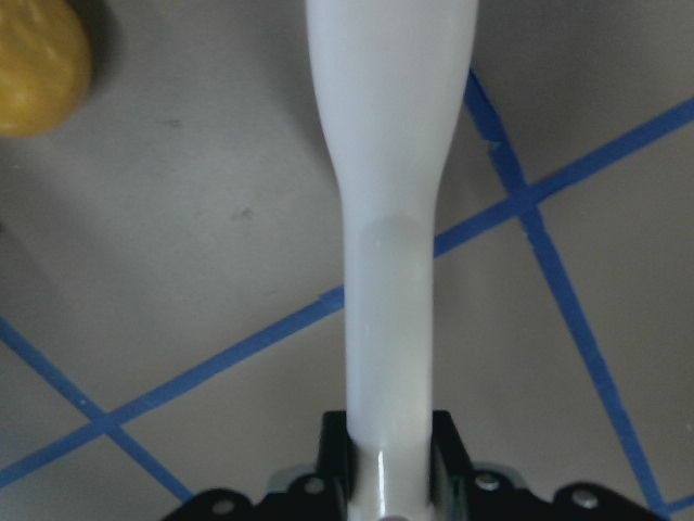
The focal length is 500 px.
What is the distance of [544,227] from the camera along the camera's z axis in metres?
0.228

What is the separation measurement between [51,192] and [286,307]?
111 mm

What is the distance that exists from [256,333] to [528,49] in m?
0.173

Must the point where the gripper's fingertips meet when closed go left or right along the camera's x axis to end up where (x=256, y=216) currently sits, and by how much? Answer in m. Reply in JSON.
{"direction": "left", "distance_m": 0.053}

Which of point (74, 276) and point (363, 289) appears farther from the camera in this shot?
point (74, 276)

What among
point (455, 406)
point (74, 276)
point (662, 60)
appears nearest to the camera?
point (662, 60)

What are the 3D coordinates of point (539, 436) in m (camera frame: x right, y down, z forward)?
(0.107, 0.103, 0.288)

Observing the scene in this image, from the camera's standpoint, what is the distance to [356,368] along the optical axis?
0.426ft

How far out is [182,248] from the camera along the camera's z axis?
22.3cm

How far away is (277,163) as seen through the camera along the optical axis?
0.208 metres

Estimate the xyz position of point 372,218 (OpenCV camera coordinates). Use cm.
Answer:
(0.5, -0.9, 12.2)

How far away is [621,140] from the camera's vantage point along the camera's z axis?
0.697 feet

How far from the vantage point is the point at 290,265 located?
0.754 feet

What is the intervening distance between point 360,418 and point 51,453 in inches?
9.07

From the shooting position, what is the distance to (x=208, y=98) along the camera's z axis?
195mm

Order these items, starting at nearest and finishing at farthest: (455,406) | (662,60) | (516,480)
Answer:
(516,480) → (662,60) → (455,406)

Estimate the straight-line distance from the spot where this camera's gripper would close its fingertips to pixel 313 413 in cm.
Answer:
11.9

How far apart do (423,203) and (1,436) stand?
0.275 meters

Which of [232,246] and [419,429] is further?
[232,246]

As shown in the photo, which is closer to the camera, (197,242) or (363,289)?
(363,289)

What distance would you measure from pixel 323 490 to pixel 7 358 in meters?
0.211

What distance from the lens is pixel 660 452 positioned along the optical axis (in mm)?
301

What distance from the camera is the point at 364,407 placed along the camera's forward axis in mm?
130

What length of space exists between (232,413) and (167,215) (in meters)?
0.115

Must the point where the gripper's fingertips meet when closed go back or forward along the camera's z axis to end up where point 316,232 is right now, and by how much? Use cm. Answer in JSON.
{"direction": "forward", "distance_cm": 6.4}

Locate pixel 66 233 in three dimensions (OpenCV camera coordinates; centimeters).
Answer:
(-12.4, -1.0, 21.7)

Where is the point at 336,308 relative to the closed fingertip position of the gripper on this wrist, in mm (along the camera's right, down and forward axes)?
(-19, -35, 82)
